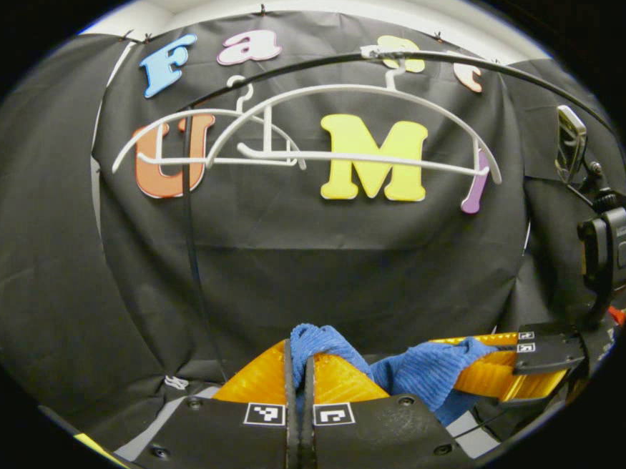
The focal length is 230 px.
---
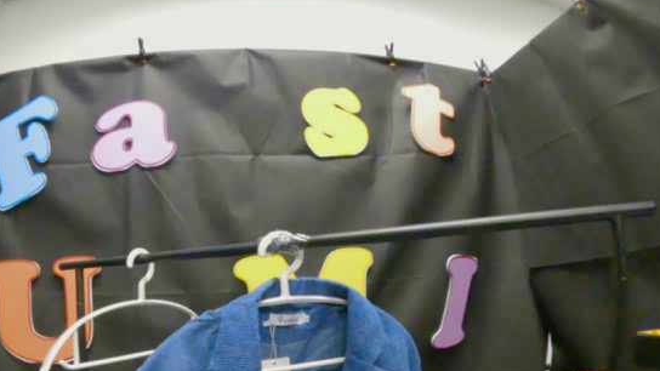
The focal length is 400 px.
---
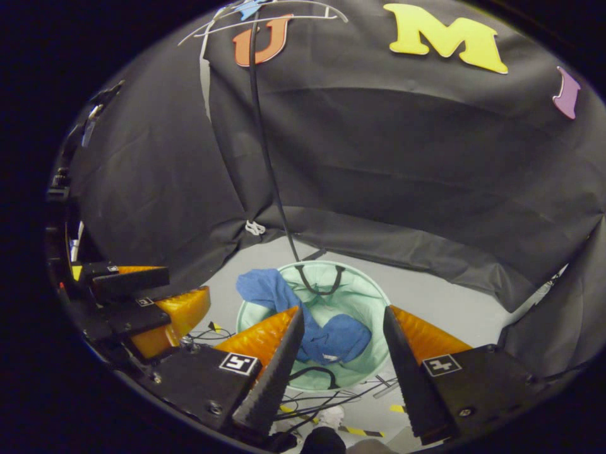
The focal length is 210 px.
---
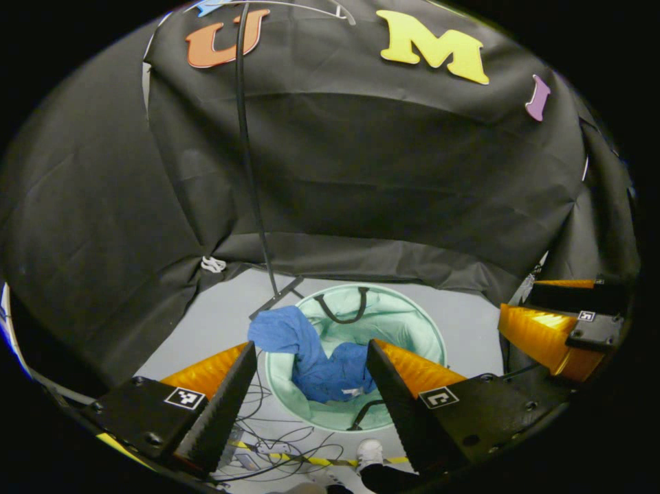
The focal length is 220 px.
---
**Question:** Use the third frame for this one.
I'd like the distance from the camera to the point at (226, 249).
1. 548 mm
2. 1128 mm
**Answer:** 2

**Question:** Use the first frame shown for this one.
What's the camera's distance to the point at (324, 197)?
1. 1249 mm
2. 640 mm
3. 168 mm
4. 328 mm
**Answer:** 2

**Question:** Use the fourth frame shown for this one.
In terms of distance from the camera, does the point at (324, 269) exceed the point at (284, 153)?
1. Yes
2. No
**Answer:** 1

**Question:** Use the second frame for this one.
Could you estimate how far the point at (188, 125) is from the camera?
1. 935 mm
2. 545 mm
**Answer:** 1

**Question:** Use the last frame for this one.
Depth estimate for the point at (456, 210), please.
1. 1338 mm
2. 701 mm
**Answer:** 2

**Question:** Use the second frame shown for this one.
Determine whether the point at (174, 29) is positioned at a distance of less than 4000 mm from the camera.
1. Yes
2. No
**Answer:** 1

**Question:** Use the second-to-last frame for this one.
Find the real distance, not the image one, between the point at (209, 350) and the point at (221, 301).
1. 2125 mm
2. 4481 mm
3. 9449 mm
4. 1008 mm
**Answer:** 4

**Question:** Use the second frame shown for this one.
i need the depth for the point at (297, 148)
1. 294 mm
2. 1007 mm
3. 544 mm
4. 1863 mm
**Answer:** 2

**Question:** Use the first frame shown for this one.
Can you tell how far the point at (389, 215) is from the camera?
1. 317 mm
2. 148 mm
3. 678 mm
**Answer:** 3

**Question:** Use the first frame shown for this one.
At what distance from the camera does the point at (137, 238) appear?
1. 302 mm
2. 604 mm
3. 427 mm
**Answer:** 2

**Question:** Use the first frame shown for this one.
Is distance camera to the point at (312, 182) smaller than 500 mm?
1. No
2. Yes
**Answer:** 1

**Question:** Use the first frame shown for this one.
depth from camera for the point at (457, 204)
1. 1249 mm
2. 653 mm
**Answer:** 2

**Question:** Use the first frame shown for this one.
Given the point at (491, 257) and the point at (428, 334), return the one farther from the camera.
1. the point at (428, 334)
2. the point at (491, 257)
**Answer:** 1

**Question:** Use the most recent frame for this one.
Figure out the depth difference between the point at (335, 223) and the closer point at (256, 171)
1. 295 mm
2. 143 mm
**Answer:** 2

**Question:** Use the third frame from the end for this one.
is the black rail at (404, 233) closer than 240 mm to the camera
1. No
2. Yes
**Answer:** 1

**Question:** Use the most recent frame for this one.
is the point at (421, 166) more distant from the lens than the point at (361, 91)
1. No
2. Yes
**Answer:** 2

